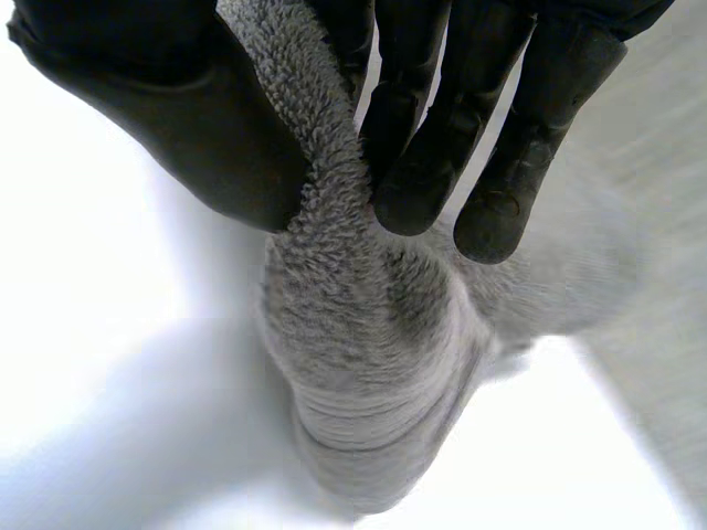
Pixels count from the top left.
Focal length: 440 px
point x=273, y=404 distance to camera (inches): 14.1
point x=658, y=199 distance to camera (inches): 20.8
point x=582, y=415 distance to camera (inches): 19.9
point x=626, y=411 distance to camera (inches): 22.1
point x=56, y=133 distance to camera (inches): 14.7
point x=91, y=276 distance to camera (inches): 13.3
